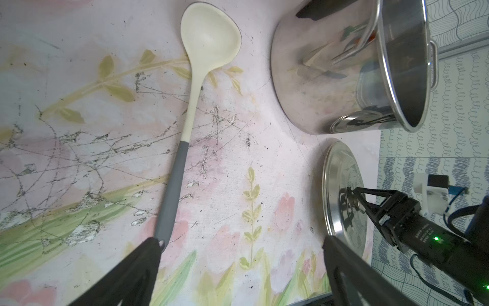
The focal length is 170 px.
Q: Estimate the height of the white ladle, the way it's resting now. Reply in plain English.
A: Its top is 4.6 cm up.
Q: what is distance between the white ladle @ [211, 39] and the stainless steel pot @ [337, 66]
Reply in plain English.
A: 17.5 cm
